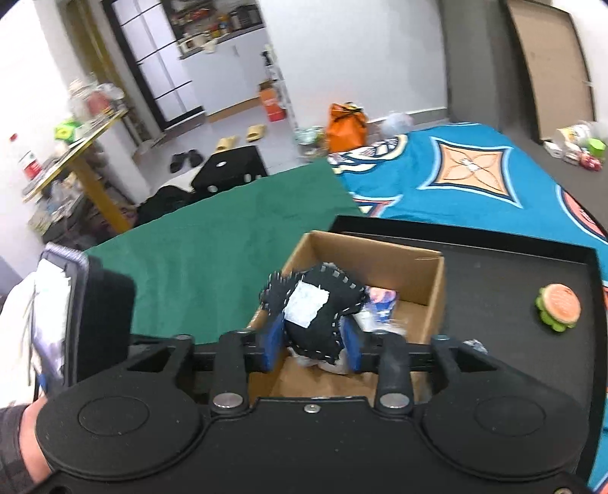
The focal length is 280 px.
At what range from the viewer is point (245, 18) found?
194.0 cm

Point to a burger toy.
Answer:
[559,308]

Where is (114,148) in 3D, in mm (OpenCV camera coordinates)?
(-1245, -639, 1385)

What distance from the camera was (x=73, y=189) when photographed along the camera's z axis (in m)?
1.119

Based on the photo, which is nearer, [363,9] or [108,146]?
[363,9]

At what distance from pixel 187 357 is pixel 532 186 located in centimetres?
56.6

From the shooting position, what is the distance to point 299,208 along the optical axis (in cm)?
52.5

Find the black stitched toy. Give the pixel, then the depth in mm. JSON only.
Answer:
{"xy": [312, 300], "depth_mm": 130}

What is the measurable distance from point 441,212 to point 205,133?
2460 mm

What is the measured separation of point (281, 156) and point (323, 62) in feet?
1.971

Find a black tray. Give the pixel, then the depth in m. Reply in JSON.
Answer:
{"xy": [494, 274], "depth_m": 0.324}

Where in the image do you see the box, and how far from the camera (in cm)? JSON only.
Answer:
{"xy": [380, 258], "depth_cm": 29.8}

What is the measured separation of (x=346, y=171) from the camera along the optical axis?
561mm

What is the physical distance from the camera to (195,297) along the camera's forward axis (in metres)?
0.447

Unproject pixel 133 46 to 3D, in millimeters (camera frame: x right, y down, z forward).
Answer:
(-1955, -2215, 2020)

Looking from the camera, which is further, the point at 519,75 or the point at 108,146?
the point at 108,146

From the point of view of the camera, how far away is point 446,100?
1.443 metres

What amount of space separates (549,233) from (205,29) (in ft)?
10.119

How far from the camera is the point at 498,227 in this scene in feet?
1.227

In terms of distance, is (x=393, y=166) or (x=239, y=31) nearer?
(x=393, y=166)

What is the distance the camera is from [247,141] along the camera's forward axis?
1.883 meters
